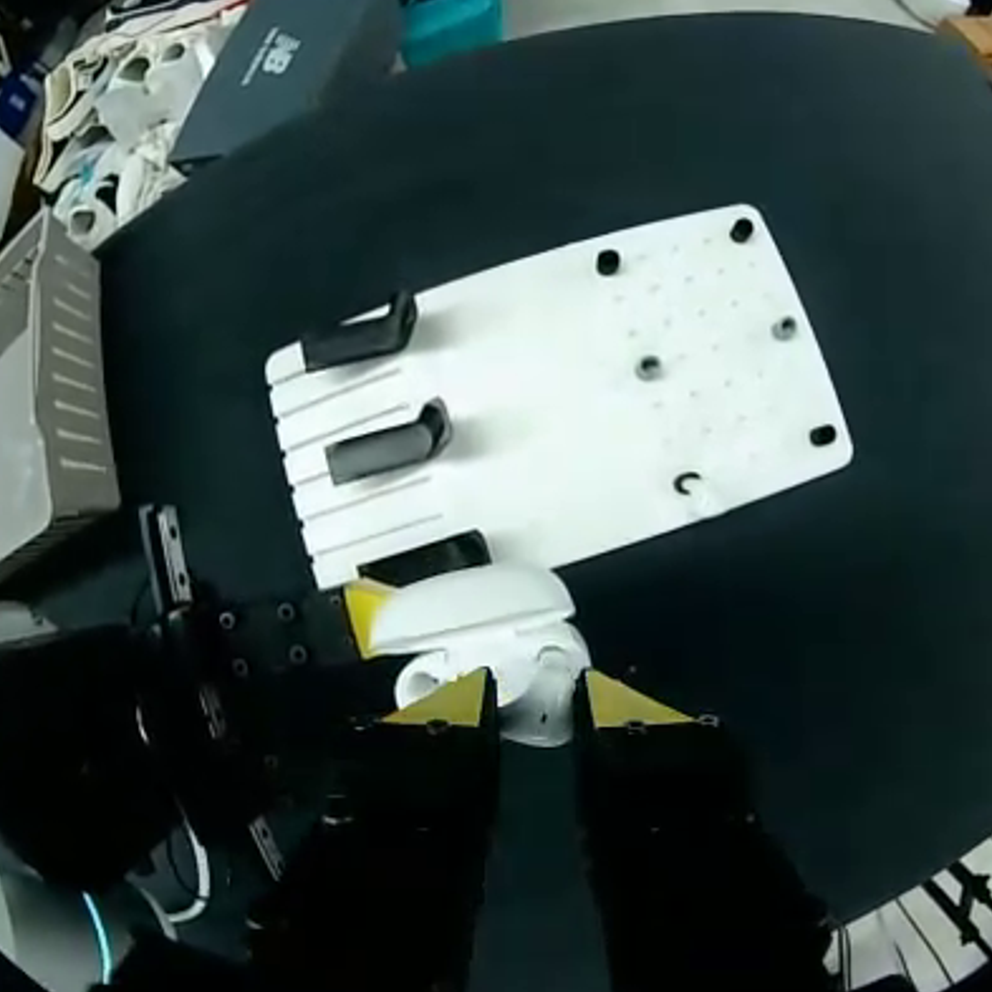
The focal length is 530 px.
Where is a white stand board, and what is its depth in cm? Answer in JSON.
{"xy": [579, 379], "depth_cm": 26.5}
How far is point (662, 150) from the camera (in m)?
0.28
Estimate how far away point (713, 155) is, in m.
0.28
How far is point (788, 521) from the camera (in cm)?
26.3
